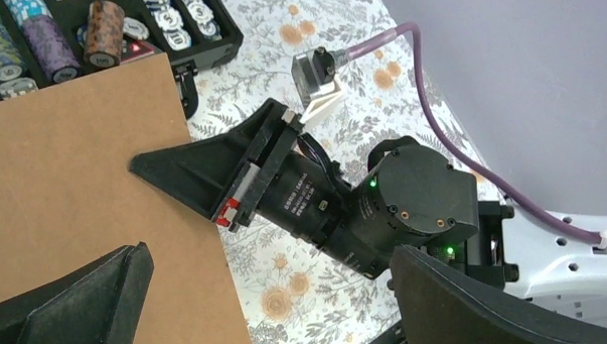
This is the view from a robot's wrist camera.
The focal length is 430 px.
| range the surface at (256, 164) to the surface at (601, 341) | 0.261 metres |
| the surface at (601, 341) depth (from camera) | 0.065 metres |
| farther object (the surface at (218, 100) | the surface at (511, 341)) | The surface at (218, 100) |
| depth to the surface at (44, 334) | 0.078 metres |
| nearer item, the surface at (602, 36) vs the surface at (256, 164) | The surface at (256, 164) |
| Distance (the surface at (44, 334), the surface at (511, 341)) | 0.086 metres |
| distance from camera to the surface at (409, 50) | 0.845 metres |
